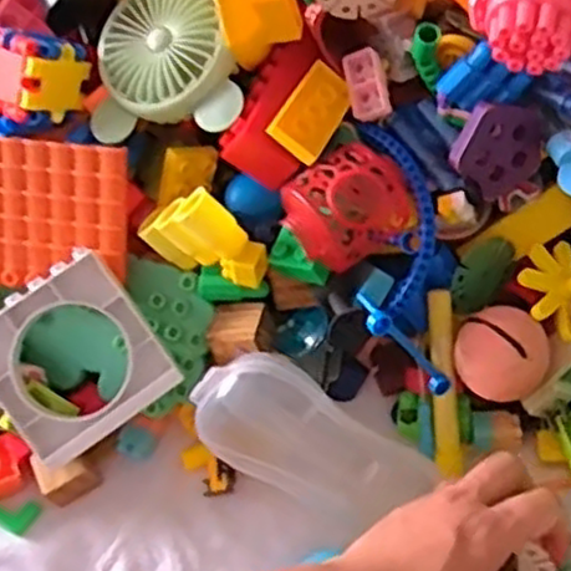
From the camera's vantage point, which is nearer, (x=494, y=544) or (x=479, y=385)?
(x=494, y=544)

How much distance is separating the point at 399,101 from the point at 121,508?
11.94 inches

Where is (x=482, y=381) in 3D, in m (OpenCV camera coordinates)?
(0.117, 0.056, 0.506)

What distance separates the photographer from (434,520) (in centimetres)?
44.5

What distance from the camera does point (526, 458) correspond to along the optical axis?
0.54 meters

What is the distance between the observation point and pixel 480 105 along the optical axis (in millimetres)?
483

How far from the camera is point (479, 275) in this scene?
525 millimetres

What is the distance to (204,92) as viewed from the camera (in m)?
0.51

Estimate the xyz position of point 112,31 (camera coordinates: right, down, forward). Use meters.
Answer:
(-0.106, -0.157, 0.536)

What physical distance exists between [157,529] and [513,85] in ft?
1.13

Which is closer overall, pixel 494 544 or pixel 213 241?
pixel 494 544

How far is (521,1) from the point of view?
1.304ft

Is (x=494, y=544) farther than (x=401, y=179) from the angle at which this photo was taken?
No

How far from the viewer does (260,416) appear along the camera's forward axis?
51.3cm

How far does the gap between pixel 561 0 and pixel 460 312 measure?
0.669 feet

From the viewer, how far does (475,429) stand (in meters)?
0.55

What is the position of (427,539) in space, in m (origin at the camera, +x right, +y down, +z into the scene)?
(0.072, 0.127, 0.437)

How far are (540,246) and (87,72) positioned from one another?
302 mm

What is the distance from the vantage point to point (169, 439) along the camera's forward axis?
57.2 cm

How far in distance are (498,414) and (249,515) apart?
170 millimetres

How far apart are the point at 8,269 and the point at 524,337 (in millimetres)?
319
